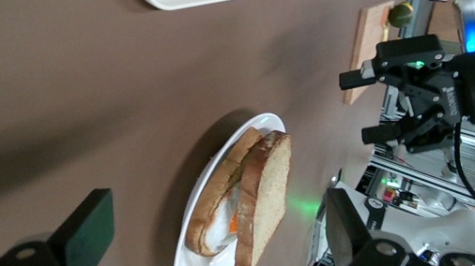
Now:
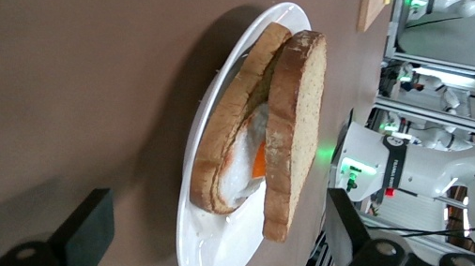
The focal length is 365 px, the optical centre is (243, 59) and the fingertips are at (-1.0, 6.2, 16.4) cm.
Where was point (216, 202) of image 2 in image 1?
[202, 247]
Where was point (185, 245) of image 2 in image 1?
out of view
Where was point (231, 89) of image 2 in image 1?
[219, 171]
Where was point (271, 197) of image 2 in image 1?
[240, 247]
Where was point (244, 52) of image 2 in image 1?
[229, 149]
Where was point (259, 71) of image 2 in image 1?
[238, 160]
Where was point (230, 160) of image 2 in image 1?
[214, 220]
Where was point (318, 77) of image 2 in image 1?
[283, 163]
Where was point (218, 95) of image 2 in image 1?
[210, 175]
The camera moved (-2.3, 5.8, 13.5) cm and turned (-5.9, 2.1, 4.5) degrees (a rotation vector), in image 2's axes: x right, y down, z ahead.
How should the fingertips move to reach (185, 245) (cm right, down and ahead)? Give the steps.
Match in image 1: out of view, so can't triangulate
Depth by eye ≈ 21.4 cm
Right of the camera ≈ -3.4 cm
Down from the camera ≈ 11.1 cm
Offset = (right, down, depth) − fingertips = (-3.4, 11.1, 21.4) − (-1.0, 6.2, 16.4) = (-2.4, 4.9, 5.0) cm
Between the fingers? no
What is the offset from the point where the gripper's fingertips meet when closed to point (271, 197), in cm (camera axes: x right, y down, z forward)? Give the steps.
Match in image 1: (240, 247)
Lens distortion: small
With the camera's turn undone = (240, 247) rotated by (5.9, -2.1, -4.5) degrees = (240, 202)
Shift in x = 240 − 271 = -31 px
Pixels from centre = 240 − 243 = -3 px
Depth = (focal length × move right − pixels from centre × move ahead) ÷ shift = (365 × (-2.3) − (-3) × 13.5) ÷ (-31) = (-839.5 − (-40.5)) ÷ (-31) = -799 ÷ (-31) = 25.8 cm
Right of the camera = (x − centre x) × depth ÷ focal length = (271 − 243) × 25.8 ÷ 365 = 2.0 cm
Down from the camera = (y − centre y) × depth ÷ focal length = (197 − 59) × 25.8 ÷ 365 = 9.8 cm
Offset = (right, down, depth) − fingertips = (2.0, 9.8, 25.8) − (-1.0, 6.2, 16.4) = (3.0, 3.6, 9.4) cm
Between the fingers? no
